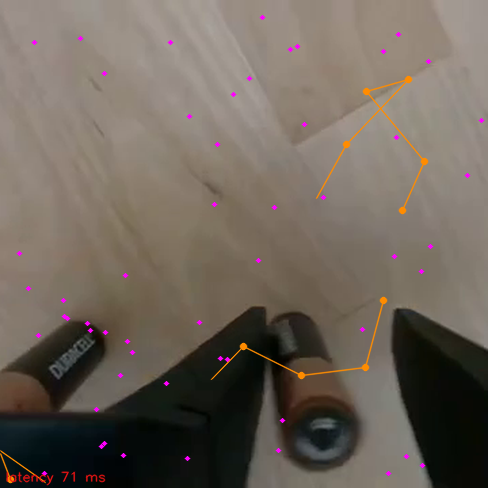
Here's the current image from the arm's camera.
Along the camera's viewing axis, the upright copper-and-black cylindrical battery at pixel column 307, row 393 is 78mm out.
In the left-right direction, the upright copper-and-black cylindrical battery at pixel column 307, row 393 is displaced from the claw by 8mm to the left.
